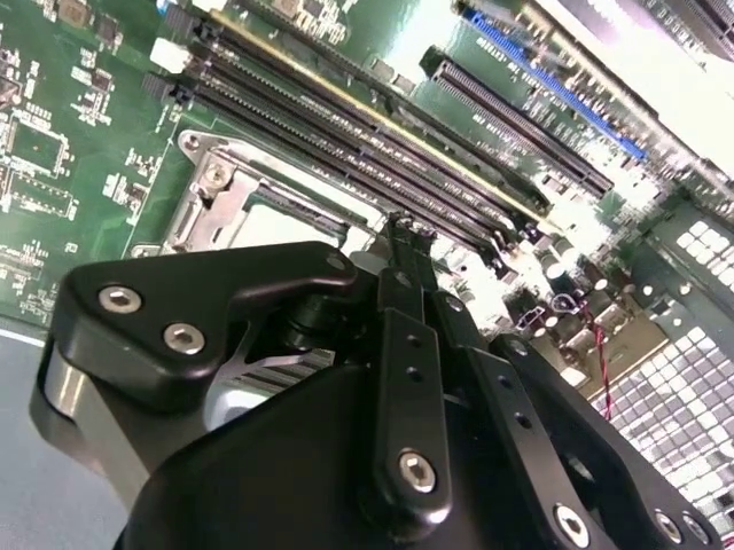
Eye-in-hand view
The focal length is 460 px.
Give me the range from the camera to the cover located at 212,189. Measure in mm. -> 171
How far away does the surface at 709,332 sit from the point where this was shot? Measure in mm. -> 188
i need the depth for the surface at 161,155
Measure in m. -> 0.164
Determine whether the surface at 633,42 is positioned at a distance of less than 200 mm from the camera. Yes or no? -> yes
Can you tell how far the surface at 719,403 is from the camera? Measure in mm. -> 177
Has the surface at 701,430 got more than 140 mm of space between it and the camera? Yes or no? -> yes
